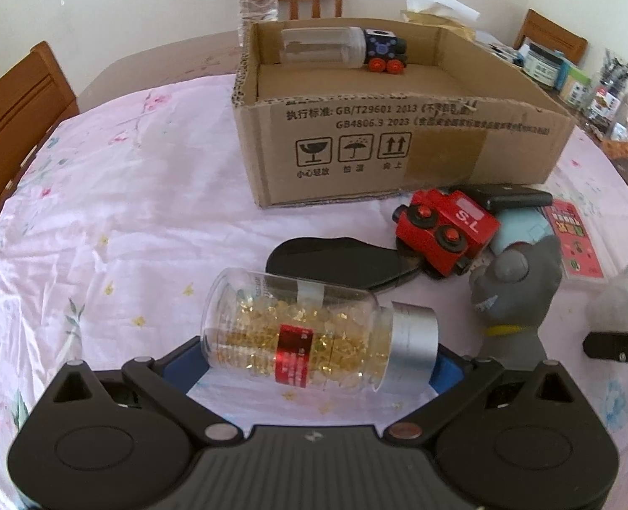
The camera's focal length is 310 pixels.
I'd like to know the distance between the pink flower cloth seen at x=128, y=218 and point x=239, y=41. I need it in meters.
That's roughly 0.43 meters.

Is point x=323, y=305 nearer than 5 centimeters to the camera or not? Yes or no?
No

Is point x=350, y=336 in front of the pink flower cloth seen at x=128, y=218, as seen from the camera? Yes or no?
Yes

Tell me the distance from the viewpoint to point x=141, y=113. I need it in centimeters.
Maybe 29 centimeters.

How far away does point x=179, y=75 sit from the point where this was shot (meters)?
Around 0.36 meters.

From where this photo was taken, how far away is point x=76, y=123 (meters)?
Depth: 0.30 meters.

